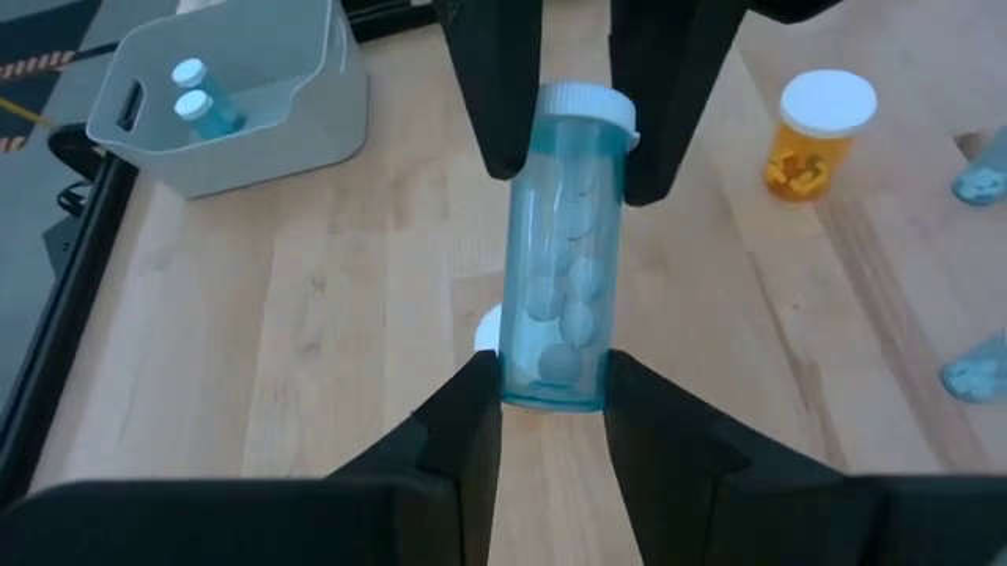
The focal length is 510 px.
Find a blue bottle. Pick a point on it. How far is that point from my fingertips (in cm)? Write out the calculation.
Where the fingertips would meet: pixel (555, 377), depth ≈ 11.0 cm
Blue bottle: pixel (568, 183), depth ≈ 9.6 cm
Ahead = object depth - fingertip depth = 9.6 - 11.0 = -1.4 cm
Right of the fingertips ≈ 0.1 cm
Down from the fingertips ≈ -3.9 cm
Distance = √(ahead² + right² + down²) = √((-1.4)² + 0.1² + (-3.9)²) = 4.1 cm
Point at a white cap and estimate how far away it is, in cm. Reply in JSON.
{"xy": [829, 96], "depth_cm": 27.0}
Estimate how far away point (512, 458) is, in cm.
28.1
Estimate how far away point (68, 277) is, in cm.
40.0
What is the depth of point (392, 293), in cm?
34.9
